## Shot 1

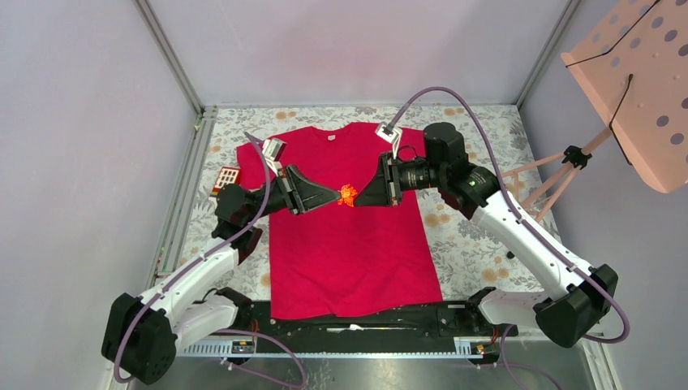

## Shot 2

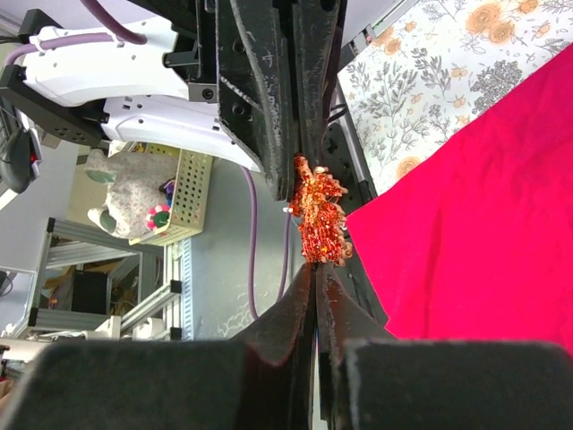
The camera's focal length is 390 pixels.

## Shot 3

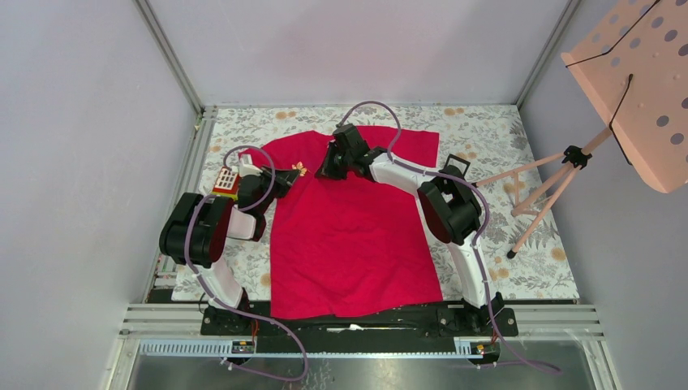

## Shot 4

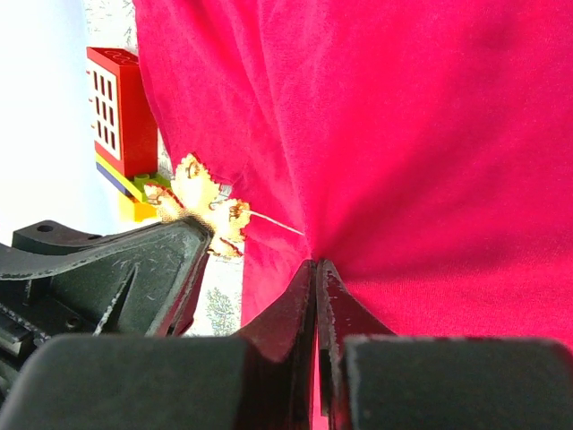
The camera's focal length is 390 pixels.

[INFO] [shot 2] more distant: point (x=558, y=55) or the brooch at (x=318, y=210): point (x=558, y=55)
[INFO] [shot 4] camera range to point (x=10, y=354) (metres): 0.18
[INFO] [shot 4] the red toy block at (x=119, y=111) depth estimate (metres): 0.33
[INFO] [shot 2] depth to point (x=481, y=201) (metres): 0.42
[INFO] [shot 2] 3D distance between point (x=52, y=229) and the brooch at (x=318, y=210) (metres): 2.40
